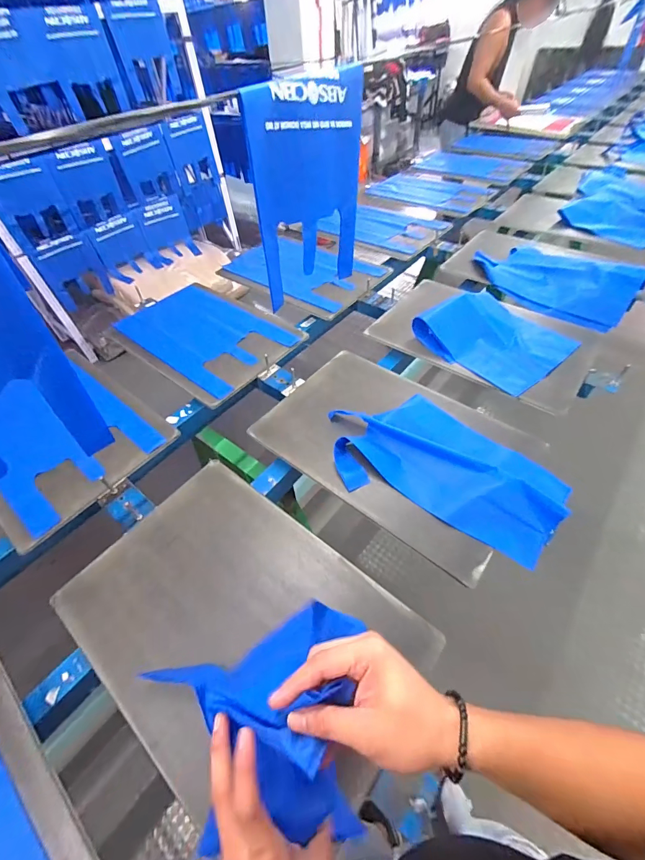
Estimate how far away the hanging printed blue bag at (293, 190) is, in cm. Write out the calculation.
Endpoints: (307, 74), (341, 280)
Physical span ~ 45.7 cm
Apparent span = sqrt((341 - 307)**2 + (280 - 74)**2) = 209 px
Focal length ~ 360 px
Distance = focal length * physical span / apparent span = 360 * 45.7 / 209 = 78.7 cm
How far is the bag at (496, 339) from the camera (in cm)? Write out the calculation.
Endpoints: (425, 310), (548, 376)
Physical span ~ 40.0 cm
Apparent span = sqrt((548 - 425)**2 + (376 - 310)**2) = 140 px
Distance = focal length * physical span / apparent span = 360 * 40.0 / 140 = 102.9 cm
